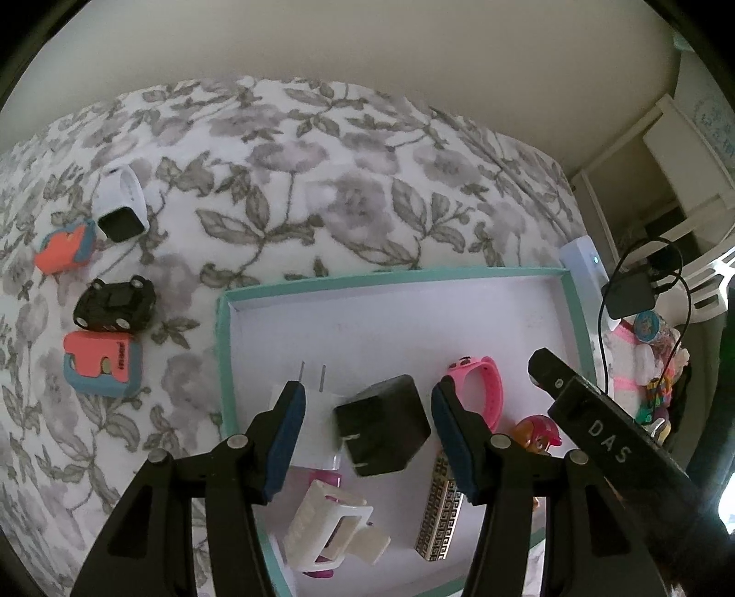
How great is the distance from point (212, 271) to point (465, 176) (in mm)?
247

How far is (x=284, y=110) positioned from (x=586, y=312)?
394 mm

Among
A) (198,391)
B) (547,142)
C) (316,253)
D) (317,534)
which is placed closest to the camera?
(317,534)

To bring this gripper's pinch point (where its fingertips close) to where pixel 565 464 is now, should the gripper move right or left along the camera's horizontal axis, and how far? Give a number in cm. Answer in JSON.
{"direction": "right", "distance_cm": 6.0}

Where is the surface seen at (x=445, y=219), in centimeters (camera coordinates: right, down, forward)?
(6.7, -8.2, 22.3)

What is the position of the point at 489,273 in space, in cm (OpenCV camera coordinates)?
(9.1, -3.2, 19.3)

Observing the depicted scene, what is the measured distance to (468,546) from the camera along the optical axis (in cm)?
15.5

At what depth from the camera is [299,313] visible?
17.2 cm

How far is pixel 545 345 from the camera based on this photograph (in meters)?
0.220

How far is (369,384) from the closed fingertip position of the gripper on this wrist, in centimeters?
4.3

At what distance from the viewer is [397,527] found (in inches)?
5.91

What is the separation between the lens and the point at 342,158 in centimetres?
21.8

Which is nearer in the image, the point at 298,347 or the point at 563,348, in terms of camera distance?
the point at 298,347

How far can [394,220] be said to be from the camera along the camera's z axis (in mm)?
212

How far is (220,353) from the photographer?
0.131 m

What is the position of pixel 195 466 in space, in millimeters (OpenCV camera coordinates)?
(-54, 47, 68)

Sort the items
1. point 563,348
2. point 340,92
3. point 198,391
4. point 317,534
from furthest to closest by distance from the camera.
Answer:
point 340,92, point 563,348, point 198,391, point 317,534

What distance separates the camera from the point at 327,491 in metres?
0.128

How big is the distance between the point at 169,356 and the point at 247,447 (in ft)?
0.382

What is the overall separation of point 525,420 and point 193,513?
237 mm

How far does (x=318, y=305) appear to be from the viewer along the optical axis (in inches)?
6.93

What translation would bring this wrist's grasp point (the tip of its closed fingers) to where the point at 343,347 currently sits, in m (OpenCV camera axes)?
(-0.014, -0.015, 0.044)

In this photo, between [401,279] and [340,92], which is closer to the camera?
[401,279]

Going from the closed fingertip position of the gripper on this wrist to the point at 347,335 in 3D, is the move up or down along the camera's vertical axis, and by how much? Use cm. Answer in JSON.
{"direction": "up", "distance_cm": 2.3}

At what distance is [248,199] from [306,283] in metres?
0.091

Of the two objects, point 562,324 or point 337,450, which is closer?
point 337,450

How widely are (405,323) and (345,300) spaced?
0.043m
